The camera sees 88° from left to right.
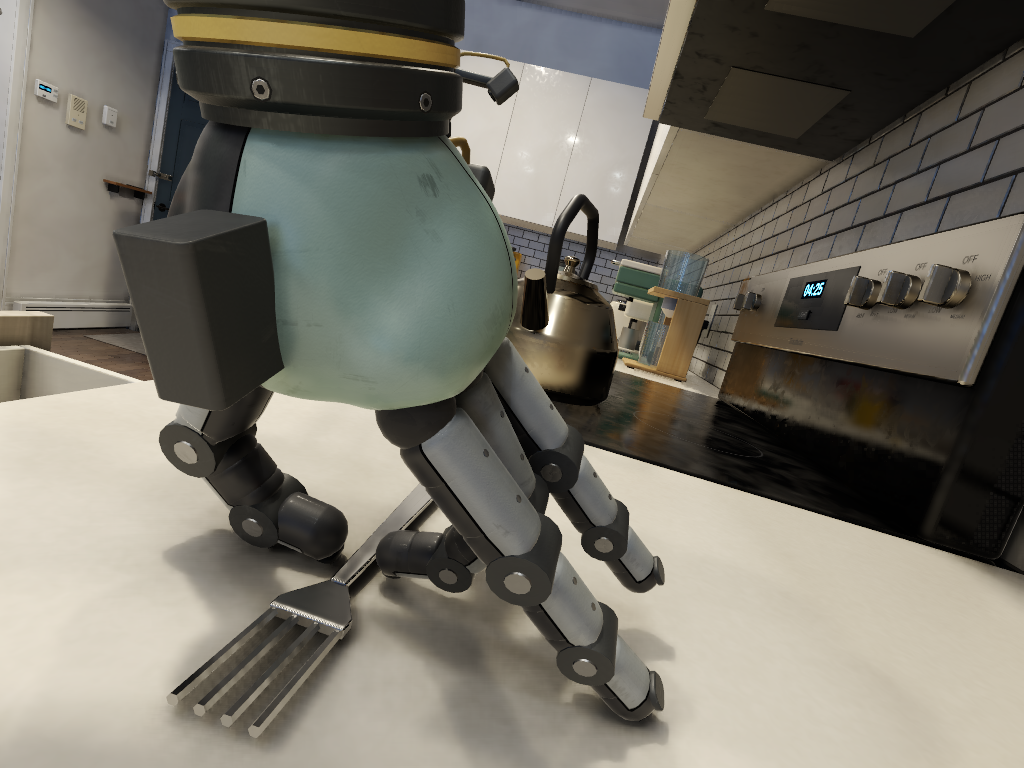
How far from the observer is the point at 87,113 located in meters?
3.370

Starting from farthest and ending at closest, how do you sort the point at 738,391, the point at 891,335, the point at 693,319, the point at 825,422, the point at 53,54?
the point at 53,54 → the point at 693,319 → the point at 738,391 → the point at 825,422 → the point at 891,335

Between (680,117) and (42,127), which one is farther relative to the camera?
(42,127)

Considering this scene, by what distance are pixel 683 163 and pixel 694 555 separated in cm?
130.0

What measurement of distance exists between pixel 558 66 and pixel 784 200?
2563 millimetres

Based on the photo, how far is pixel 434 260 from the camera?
0.113m

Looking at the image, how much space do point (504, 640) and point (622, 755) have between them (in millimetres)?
49

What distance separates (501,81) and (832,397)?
52.8 cm

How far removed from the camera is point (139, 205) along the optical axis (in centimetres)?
391.1

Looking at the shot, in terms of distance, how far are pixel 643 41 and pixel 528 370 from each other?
382.4 centimetres

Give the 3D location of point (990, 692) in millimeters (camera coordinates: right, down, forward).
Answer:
(204, 131, 225)

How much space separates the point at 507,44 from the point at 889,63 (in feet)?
10.611

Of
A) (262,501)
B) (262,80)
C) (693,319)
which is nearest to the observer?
(262,80)

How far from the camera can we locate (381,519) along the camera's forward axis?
0.234m

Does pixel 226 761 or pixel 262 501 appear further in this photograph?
pixel 262 501

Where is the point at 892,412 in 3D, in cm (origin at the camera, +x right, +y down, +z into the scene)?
(37.7, 2.8, 52.4)

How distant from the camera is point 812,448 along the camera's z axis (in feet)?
2.188

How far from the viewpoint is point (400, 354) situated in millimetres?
109

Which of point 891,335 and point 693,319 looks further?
point 693,319

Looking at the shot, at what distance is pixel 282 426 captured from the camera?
31.4cm

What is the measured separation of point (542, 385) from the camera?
0.611 meters

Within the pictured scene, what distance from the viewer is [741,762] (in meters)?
0.150

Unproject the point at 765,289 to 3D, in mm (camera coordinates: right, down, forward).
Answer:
(482, -180, 1005)
